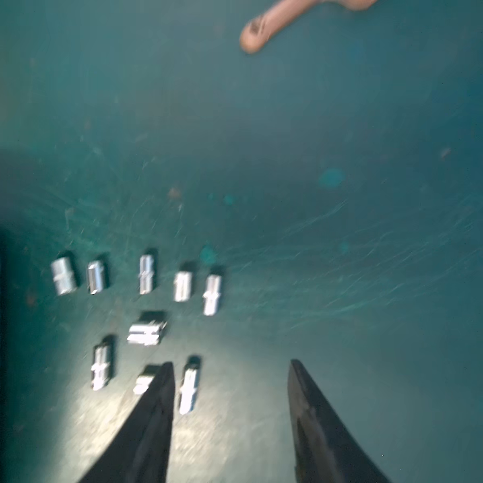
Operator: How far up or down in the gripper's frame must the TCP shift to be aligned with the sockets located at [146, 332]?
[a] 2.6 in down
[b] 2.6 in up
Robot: a
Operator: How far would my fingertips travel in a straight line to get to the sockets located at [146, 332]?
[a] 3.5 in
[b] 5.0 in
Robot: b
